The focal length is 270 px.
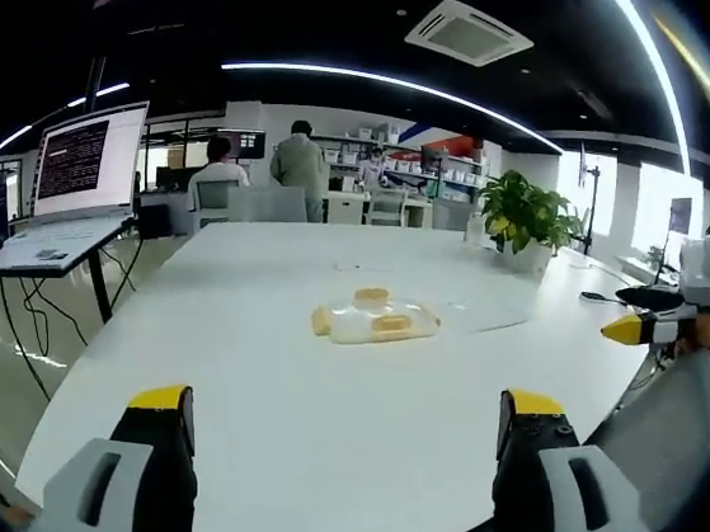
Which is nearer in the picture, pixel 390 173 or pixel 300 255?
pixel 300 255

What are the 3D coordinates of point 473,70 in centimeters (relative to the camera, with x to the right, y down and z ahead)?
(190.9, -311.9, 313.8)

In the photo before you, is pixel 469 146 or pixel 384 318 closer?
pixel 384 318

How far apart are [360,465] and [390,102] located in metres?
6.51

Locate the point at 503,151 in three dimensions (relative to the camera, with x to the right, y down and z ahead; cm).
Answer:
(435.6, -333.3, 647.2)

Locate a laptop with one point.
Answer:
(74, 194)

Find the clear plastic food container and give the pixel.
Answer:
(372, 321)

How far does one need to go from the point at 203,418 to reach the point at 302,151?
2536 millimetres

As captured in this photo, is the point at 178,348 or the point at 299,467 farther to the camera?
the point at 178,348

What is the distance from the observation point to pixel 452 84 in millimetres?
3723

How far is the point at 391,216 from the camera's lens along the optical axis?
3.28 meters

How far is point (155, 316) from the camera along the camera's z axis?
348 mm

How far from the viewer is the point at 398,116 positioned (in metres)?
5.75

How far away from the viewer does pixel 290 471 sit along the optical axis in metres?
0.17

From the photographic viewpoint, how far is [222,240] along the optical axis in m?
0.82

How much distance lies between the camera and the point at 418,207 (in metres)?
3.37

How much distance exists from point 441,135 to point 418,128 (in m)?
0.66

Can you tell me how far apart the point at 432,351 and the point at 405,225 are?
3.25m

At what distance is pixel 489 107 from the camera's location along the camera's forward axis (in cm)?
422.3
